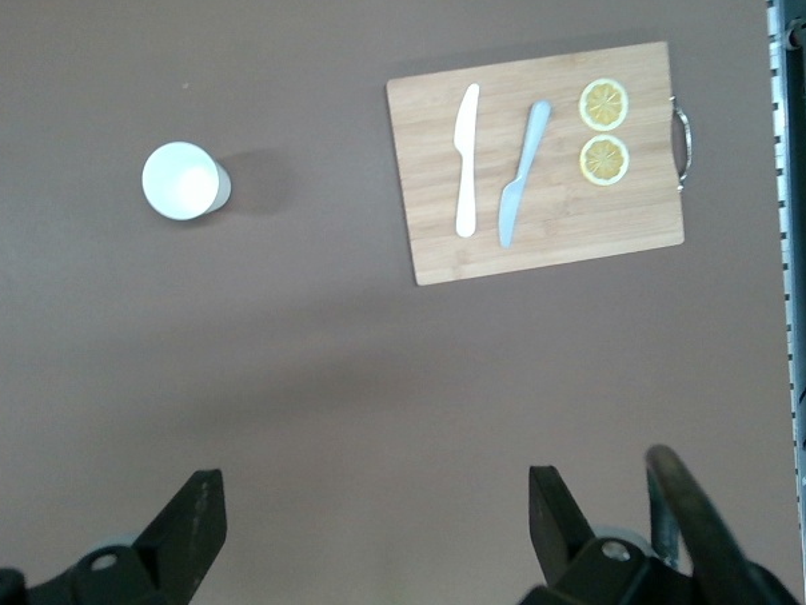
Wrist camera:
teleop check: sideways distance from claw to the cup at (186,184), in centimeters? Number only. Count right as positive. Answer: -21.3
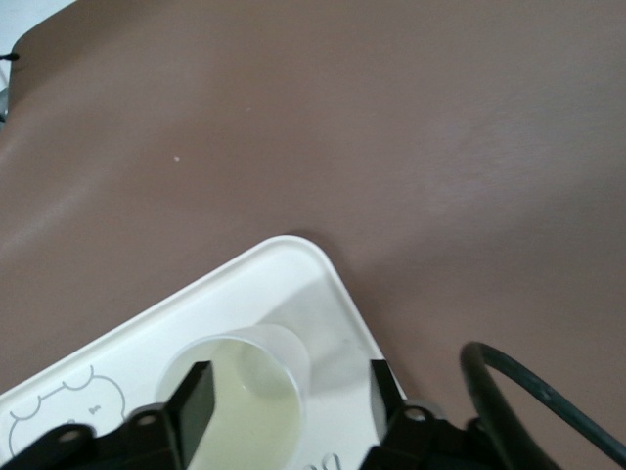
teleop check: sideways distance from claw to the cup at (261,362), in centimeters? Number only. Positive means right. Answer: -2.5
